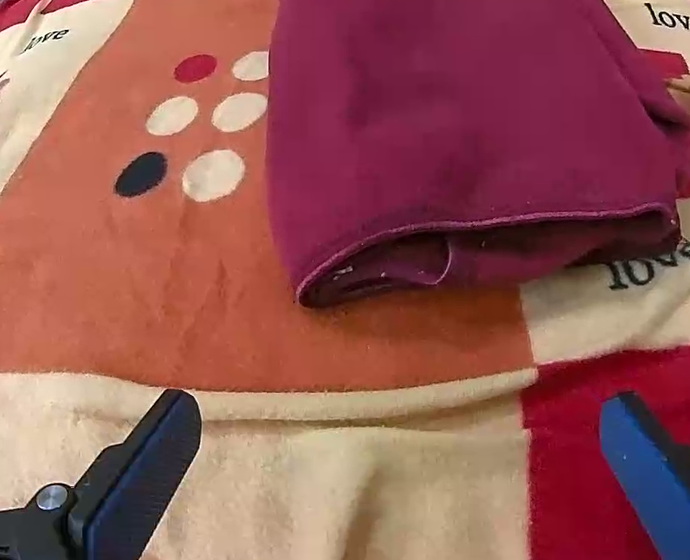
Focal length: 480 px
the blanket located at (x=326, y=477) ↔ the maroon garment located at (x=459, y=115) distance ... 0.14 m
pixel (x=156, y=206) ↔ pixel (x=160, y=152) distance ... 0.04 m
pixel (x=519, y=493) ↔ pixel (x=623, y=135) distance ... 0.14 m
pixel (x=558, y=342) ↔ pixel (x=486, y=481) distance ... 0.06 m
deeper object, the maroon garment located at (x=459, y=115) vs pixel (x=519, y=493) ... the maroon garment located at (x=459, y=115)
